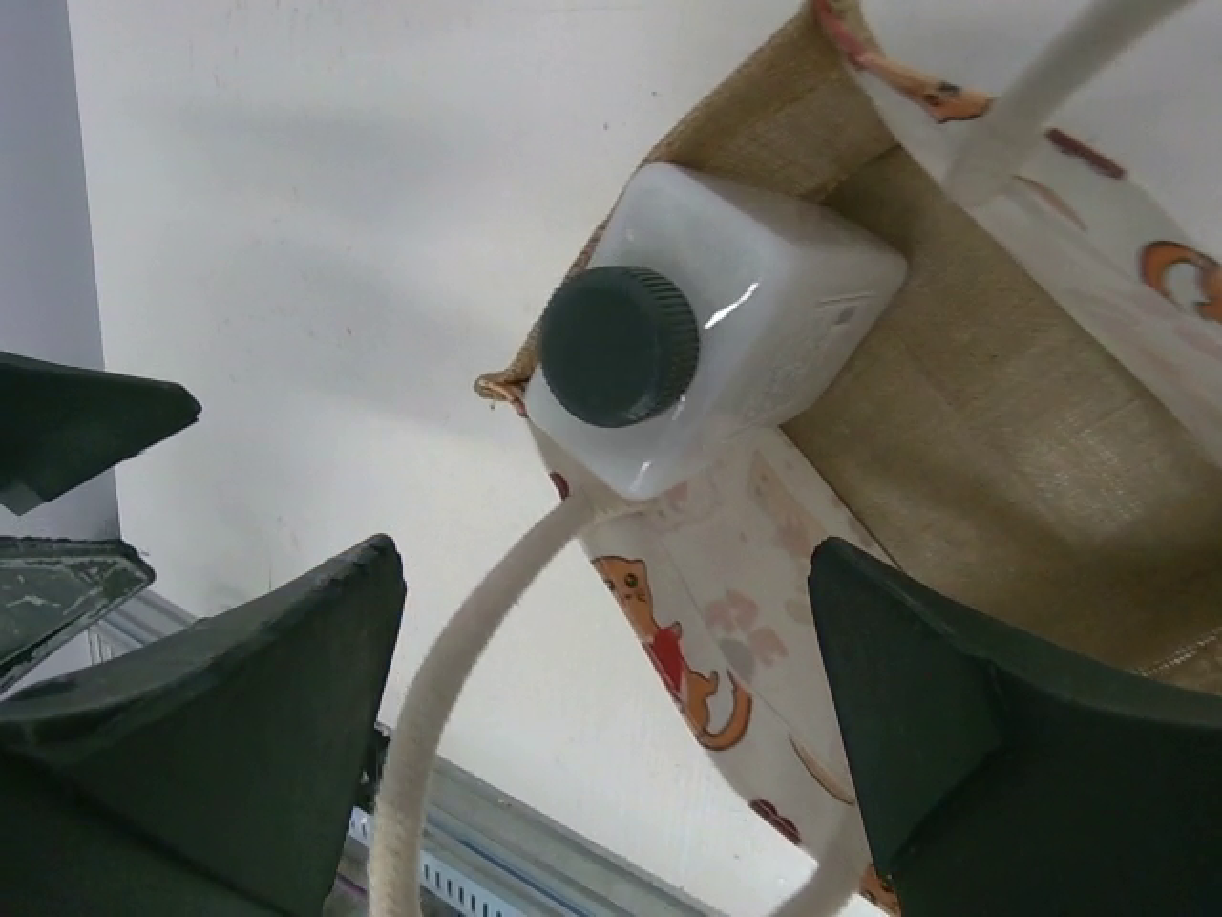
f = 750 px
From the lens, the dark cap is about 16 cm away.
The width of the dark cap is 4 cm.
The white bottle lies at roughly 17 cm from the camera.
